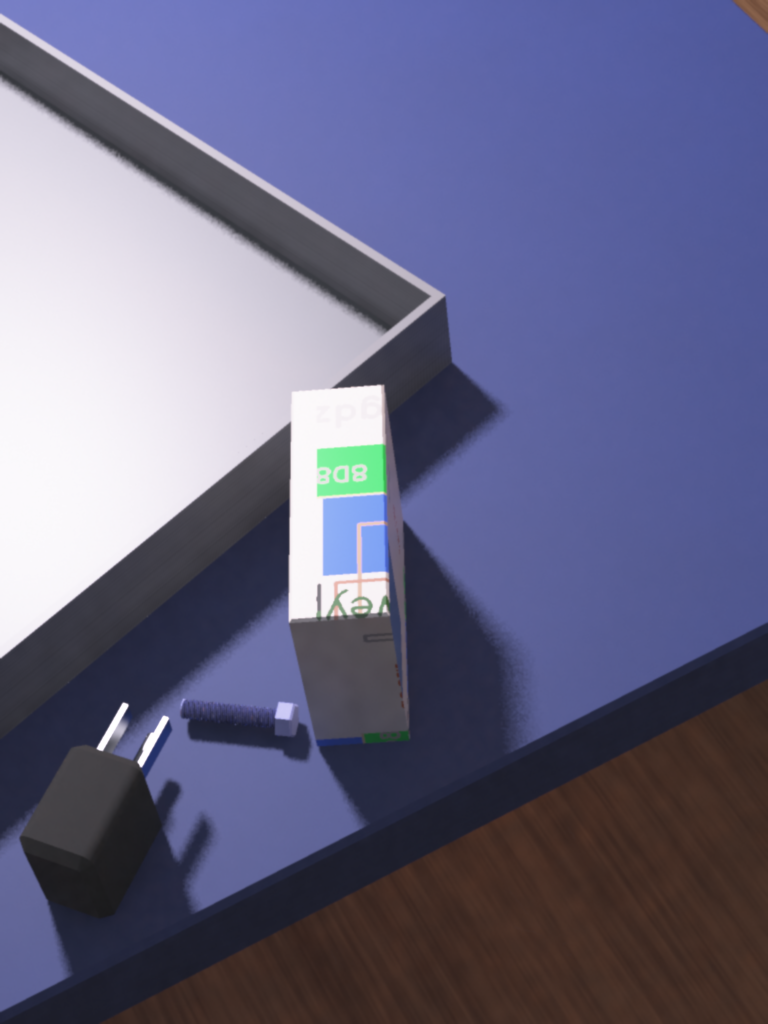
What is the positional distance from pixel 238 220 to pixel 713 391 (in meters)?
0.179

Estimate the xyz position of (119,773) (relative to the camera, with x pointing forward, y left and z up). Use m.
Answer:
(0.543, 0.071, -0.070)

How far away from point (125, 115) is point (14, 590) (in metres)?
0.194

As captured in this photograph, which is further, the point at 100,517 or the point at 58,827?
the point at 100,517

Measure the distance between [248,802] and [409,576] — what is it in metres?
0.089

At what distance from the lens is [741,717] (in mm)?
1342

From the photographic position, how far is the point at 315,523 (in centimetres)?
55.1

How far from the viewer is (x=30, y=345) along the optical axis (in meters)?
0.686

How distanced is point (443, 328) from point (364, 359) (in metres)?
0.036

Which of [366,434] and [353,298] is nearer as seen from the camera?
[366,434]

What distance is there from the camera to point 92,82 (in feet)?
2.382

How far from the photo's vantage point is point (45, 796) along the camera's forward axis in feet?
1.776

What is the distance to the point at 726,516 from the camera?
618 millimetres

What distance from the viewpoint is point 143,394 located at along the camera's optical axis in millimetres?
668

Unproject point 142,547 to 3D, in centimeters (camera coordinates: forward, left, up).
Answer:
(59.5, 7.1, -1.0)

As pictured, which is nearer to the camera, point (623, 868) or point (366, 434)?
point (366, 434)

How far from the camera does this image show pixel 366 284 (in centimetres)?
67.0

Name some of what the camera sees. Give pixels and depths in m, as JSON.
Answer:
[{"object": "plug", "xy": [95, 822], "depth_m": 0.534}, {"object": "bolt", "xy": [244, 715], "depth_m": 0.582}]
